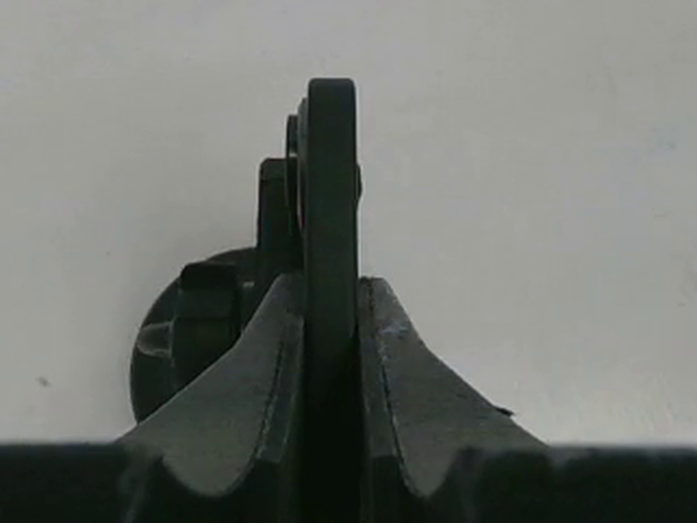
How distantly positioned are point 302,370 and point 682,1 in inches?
15.66

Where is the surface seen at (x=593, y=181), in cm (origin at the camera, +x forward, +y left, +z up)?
(40.6, -11.7, 3.9)

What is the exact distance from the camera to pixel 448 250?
39.9 cm

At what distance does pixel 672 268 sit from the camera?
0.393m

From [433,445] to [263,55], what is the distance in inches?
14.85

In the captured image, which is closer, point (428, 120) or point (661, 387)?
point (661, 387)

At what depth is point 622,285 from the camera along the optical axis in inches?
15.42

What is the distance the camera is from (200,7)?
44.0cm

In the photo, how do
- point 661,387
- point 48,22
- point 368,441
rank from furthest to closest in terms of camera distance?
point 48,22, point 661,387, point 368,441

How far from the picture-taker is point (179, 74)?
430 mm

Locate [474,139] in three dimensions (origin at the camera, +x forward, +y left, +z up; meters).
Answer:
(0.414, -0.062, 0.060)

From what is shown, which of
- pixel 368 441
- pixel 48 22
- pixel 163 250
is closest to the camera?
pixel 368 441

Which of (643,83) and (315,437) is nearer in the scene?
(315,437)

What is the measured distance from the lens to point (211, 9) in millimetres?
440

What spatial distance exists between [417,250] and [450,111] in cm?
7.4

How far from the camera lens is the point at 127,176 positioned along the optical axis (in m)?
0.415

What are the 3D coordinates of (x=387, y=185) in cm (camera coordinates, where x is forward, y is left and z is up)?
(40.9, -1.9, 3.7)

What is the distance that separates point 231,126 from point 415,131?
0.092m

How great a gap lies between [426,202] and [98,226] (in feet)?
0.517

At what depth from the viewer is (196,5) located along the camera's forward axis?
441 millimetres

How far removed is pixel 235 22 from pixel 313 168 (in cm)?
33.6

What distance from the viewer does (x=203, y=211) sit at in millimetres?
409
